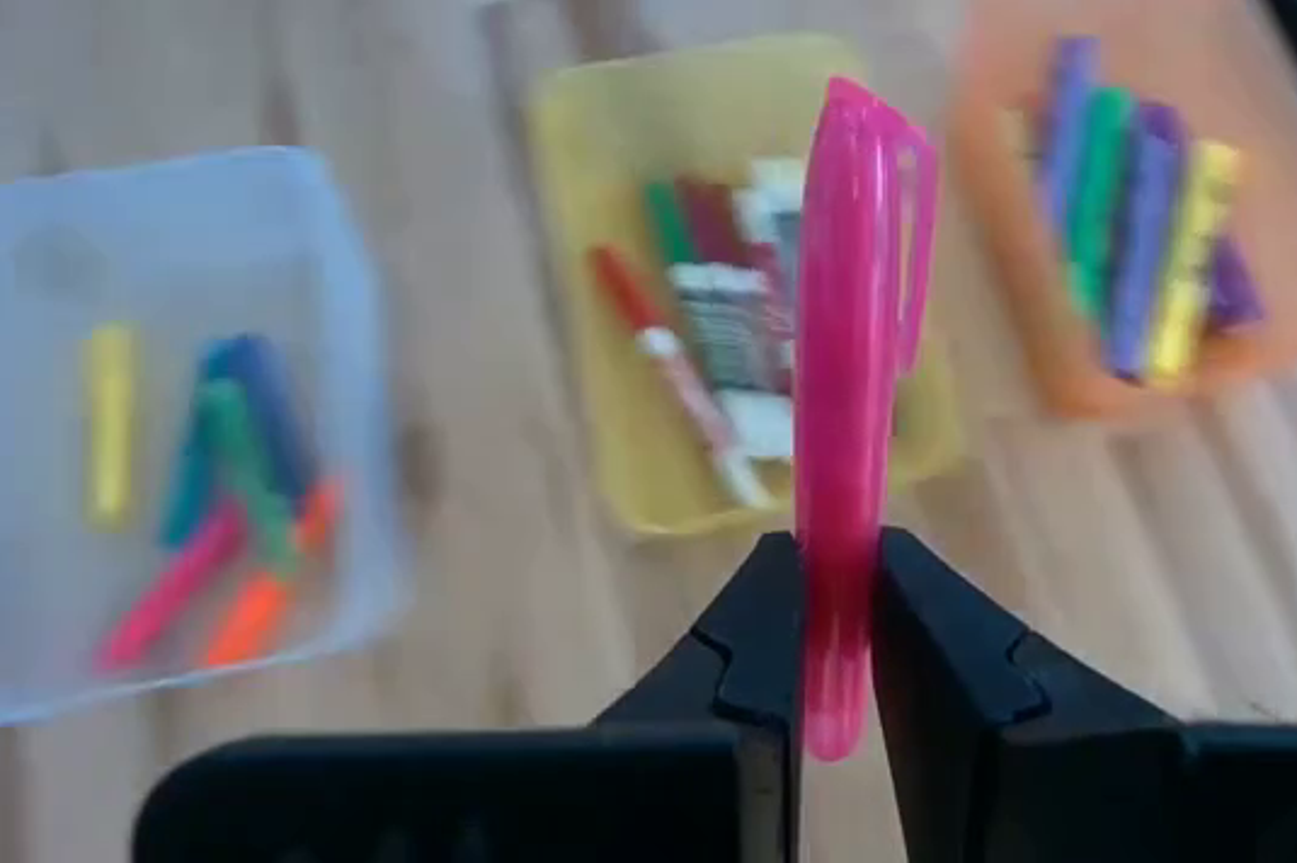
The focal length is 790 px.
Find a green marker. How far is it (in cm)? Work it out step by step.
Position in the image: (221, 398)
Endpoints: (212, 381), (287, 576)
Size in pixels = sqrt((287 - 212)^2 + (576 - 381)^2) = 209 px
Physical size: about 8.6 cm
Distance = focal length * physical size / size in pixels = 790 * 8.6 / 209 = 32.5 cm
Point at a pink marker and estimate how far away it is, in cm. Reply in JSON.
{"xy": [214, 544], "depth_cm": 30.2}
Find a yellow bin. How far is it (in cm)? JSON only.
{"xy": [641, 119], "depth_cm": 33.3}
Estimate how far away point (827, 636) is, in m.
0.097
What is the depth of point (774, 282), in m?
0.342
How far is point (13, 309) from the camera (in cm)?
29.7
